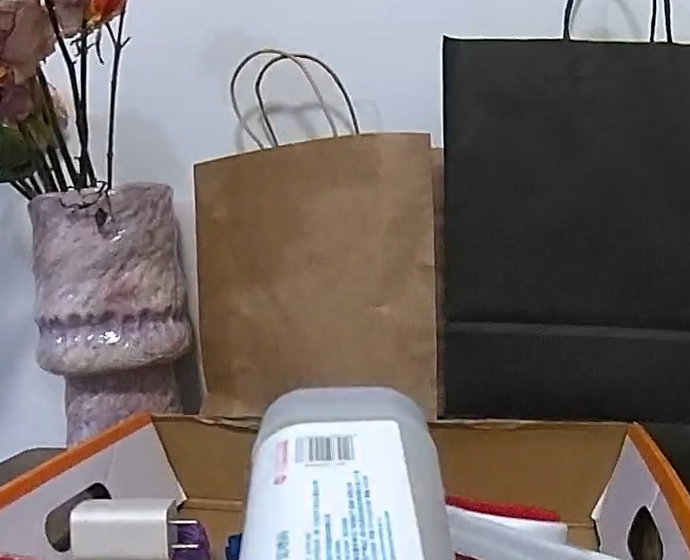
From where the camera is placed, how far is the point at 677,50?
0.417 m

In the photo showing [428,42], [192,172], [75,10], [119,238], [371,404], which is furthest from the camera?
[192,172]

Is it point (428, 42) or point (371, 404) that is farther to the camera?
point (428, 42)

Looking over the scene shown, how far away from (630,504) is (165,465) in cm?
30.3

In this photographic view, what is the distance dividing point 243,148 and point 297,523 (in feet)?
1.737

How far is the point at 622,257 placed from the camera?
428 millimetres

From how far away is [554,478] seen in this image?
40.3 cm

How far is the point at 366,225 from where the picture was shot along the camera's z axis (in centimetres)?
51.5

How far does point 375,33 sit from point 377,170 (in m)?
0.142

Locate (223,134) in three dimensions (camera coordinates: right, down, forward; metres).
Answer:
(-0.106, -0.133, 0.609)

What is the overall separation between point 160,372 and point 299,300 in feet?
0.436

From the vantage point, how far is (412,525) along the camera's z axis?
4.13 inches

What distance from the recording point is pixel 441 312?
0.508 m

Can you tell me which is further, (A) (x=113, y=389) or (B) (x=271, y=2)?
(B) (x=271, y=2)

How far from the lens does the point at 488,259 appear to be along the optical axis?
0.450 metres

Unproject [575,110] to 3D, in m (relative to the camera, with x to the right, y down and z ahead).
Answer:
(0.149, -0.119, 0.437)

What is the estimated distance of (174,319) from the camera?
1.819 feet

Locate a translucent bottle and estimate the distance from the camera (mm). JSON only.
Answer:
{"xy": [350, 557], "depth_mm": 98}
